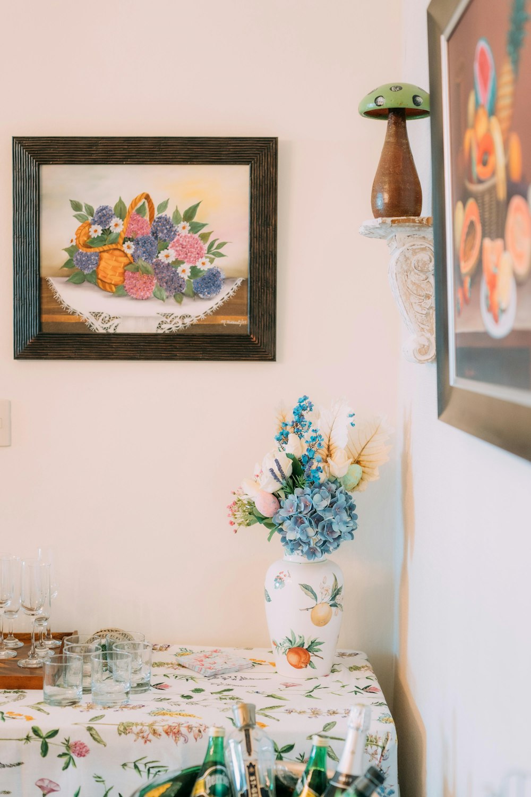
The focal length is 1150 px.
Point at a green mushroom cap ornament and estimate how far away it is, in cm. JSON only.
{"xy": [396, 148], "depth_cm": 204.3}
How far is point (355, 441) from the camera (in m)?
2.401
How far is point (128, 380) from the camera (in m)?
2.606
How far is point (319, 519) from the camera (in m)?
2.318
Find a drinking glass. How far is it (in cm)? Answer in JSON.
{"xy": [33, 600], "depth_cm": 241.0}
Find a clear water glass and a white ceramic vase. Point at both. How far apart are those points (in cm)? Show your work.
Clear water glass: pixel (111, 677), depth ≈ 220.8 cm
White ceramic vase: pixel (304, 615), depth ≈ 230.8 cm
Difference across the image ≈ 38.9 cm
Depth difference = 230.8 - 220.8 = 10.0 cm
Total distance = sqrt(difference across the image^2 + depth difference^2) = sqrt(38.9^2 + 10.0^2) = 40.2 cm
